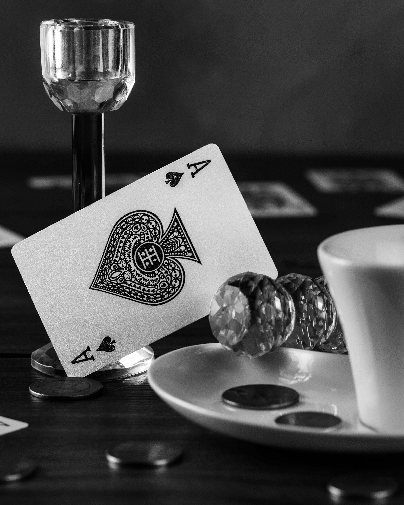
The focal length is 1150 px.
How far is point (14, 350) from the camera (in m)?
0.44
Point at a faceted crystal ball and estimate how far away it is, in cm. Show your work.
Location: (251, 315)
Opposite edges: (211, 308), (294, 321)
Span in pixels = √((294 - 211)² + (321 - 308)²) = 84 px
True span ≈ 2.8 cm
Distance from the camera = focal length · true span / span in pixels = 1150 · 2.8 / 84 = 38.3 cm
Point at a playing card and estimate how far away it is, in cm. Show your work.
Location: (141, 261)
Opposite edges: (44, 322), (240, 197)
Span in pixels = √((240 - 44)² + (322 - 197)²) = 232 px
True span ≈ 8.4 cm
Distance from the camera = focal length · true span / span in pixels = 1150 · 8.4 / 232 = 41.6 cm
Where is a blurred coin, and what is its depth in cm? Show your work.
Location: (260, 396)
Opposite edges: (222, 396), (298, 397)
Span in pixels = √((298 - 222)² + (397 - 396)²) = 76 px
True span ≈ 2.5 cm
Distance from the camera = focal length · true span / span in pixels = 1150 · 2.5 / 76 = 37.8 cm
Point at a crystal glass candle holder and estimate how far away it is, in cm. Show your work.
Location: (87, 99)
Opposite edges: (87, 21), (97, 375)
Span in pixels = √((97 - 87)² + (375 - 21)²) = 354 px
True span ≈ 13.0 cm
Distance from the camera = focal length · true span / span in pixels = 1150 · 13.0 / 354 = 42.2 cm
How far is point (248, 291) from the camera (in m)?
0.38
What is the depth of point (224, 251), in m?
0.42
